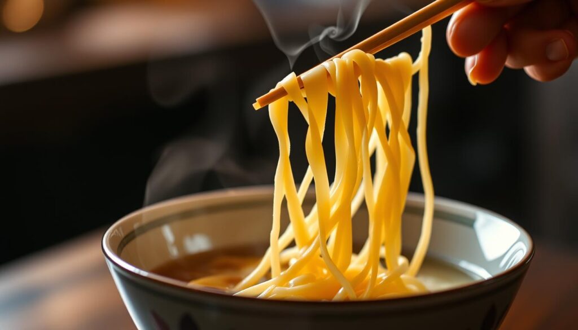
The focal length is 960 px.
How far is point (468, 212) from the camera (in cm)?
45.8
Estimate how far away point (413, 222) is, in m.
0.482
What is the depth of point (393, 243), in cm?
44.7
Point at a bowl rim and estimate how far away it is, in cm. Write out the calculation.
Location: (309, 303)
Opposite edges: (104, 251), (527, 264)
Apparent size = √((527 - 104)² + (264 - 251)²) = 423 px
True size ≈ 15.7 cm
Distance = focal length · true size / apparent size = 960 · 15.7 / 423 = 35.6 cm
